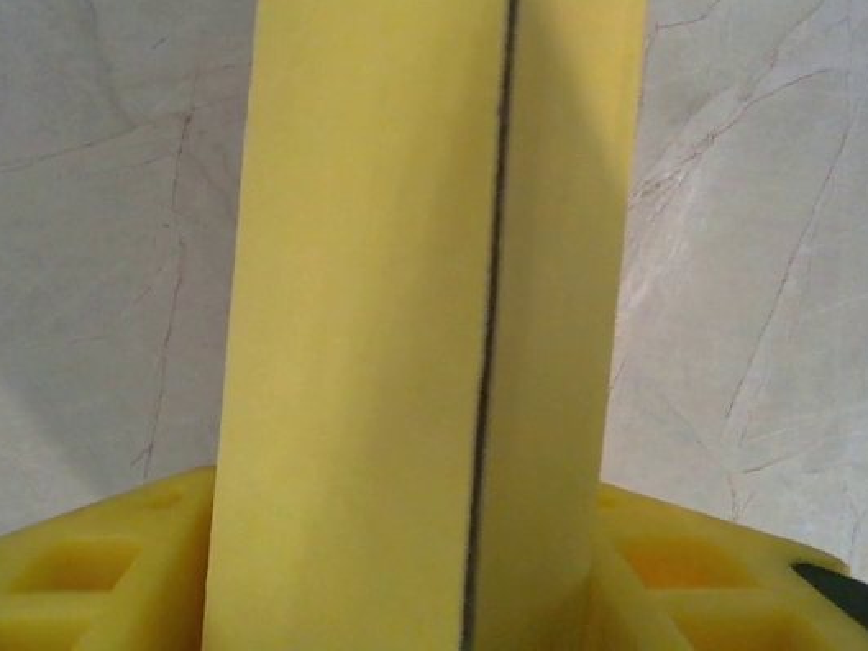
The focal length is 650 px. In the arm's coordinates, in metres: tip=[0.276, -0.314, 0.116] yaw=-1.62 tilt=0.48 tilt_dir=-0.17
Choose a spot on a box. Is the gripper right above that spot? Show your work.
Box: pixel (412, 276)
Going straight down, the gripper lands at: (375, 503)
Gap right in the picture ≈ 0.001 m
Gap up in the picture ≈ 0.033 m
Picture right, in the arm's axes = (cos(yaw), sin(yaw)) = (cos(-1.62), sin(-1.62)) = (-0.049, -0.999)
Picture up, in the arm's axes = (-sin(yaw), cos(yaw)) = (0.999, -0.049)
Move = gap right × picture right + gap up × picture up = 0.001 × (-0.049, -0.999) + 0.033 × (0.999, -0.049) = (0.033, -0.003) m
Goal = tip + move = (0.276, -0.314) + (0.033, -0.003) = (0.309, -0.317) m
Distance to move = √(0.033² + (-0.003)²) = 0.033 m
Lined up (within 0.02 m)? 0.033 ≥ 0.02, so no
